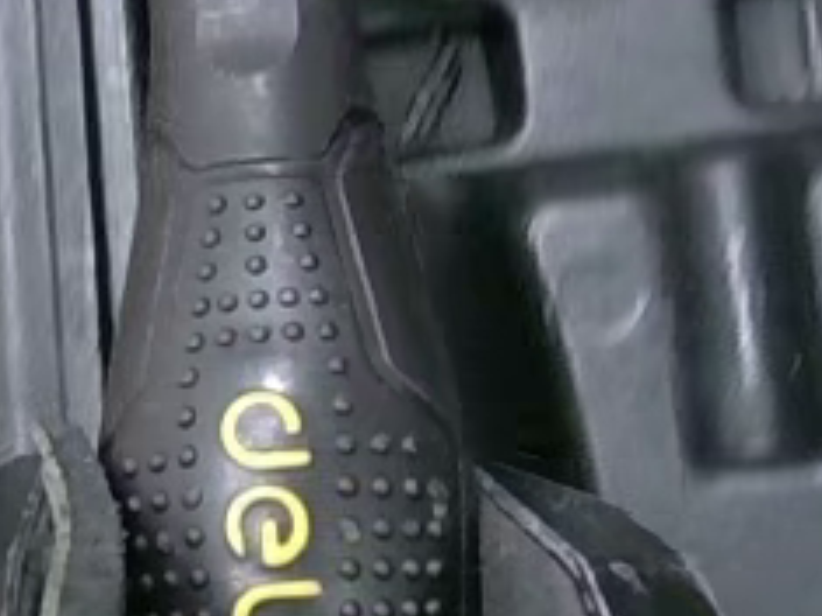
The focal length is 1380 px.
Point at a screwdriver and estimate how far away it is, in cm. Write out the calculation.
Pixel: (288, 470)
Opposite edges: (124, 311), (424, 282)
Apparent size = √((424 - 124)² + (311 - 282)²) = 301 px
Real size ≈ 2.0 cm
Distance = focal length · real size / apparent size = 1380 · 2.0 / 301 = 9.2 cm
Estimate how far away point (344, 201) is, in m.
0.091
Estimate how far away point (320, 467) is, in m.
0.085
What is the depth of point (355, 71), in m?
0.096
